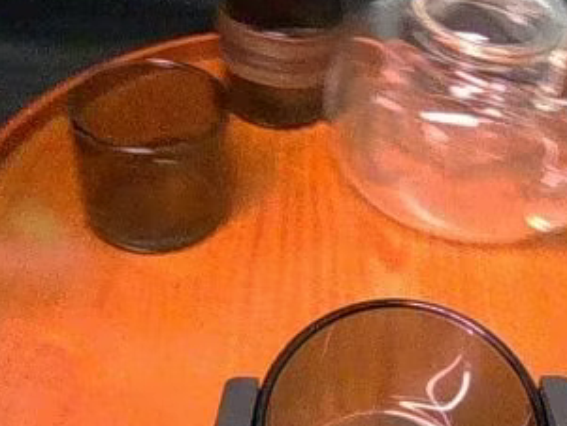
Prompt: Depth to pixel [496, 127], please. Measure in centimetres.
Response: Looks like 30 cm.

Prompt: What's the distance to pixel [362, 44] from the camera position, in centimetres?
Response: Estimated at 34 cm.

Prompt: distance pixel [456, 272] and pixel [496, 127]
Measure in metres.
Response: About 0.07 m.

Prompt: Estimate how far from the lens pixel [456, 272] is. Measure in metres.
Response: It's 0.33 m away.

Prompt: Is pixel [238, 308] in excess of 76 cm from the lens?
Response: no

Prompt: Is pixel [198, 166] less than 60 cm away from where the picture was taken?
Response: yes

